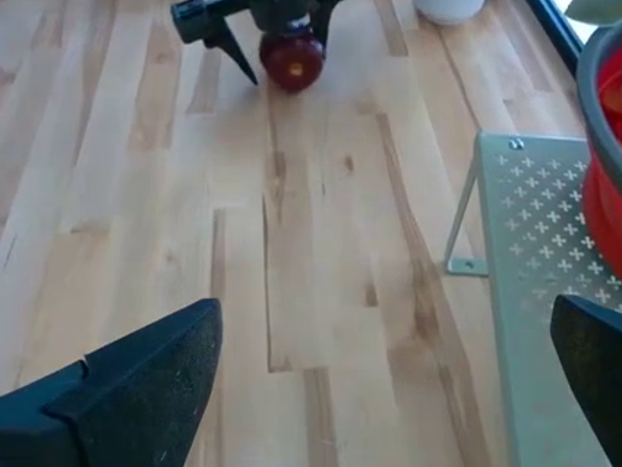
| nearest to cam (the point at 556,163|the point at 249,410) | the point at 556,163 |
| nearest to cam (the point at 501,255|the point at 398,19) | the point at 501,255 |
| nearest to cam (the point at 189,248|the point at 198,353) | the point at 198,353 |
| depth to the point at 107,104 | 20.4 inches |
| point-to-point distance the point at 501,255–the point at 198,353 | 7.2 inches |
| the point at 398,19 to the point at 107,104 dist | 14.1 inches |
